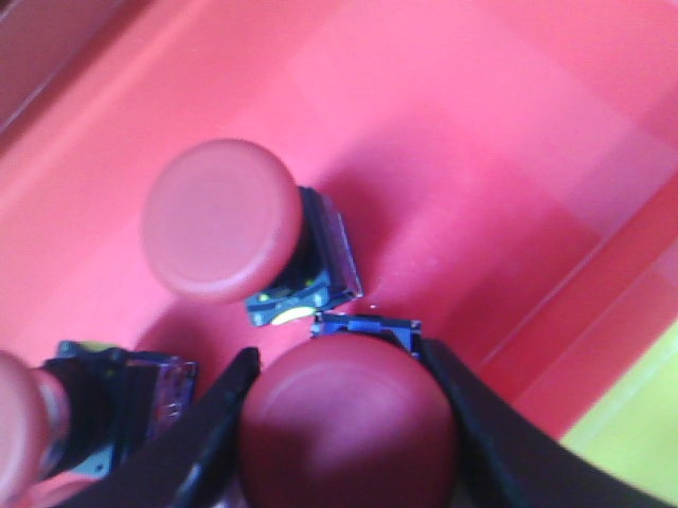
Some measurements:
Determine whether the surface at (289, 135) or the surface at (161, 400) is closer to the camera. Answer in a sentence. The surface at (161, 400) is nearer the lens.
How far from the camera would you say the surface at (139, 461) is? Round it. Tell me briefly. 3 inches or so.
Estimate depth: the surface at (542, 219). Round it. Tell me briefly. Maybe 7 inches.
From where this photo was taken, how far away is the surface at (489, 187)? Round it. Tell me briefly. Looks like 7 inches.
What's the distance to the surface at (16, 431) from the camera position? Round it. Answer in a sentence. It's roughly 5 inches from the lens.
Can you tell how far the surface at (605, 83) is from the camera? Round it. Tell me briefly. 7 inches or so.
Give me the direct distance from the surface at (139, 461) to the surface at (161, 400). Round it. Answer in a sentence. It's about 4 inches.
